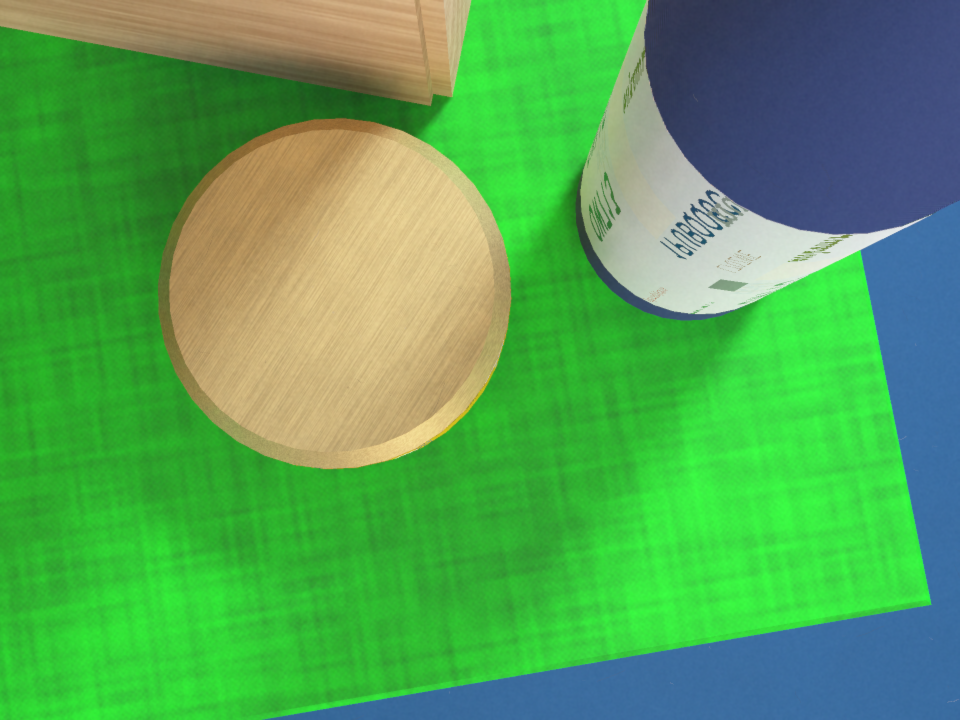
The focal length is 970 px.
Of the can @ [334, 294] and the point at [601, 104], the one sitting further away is the point at [601, 104].
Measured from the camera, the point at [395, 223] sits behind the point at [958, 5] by thirteen centimetres.
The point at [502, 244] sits twenty-three centimetres from the camera.
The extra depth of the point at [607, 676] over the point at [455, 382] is seventy-four centimetres.
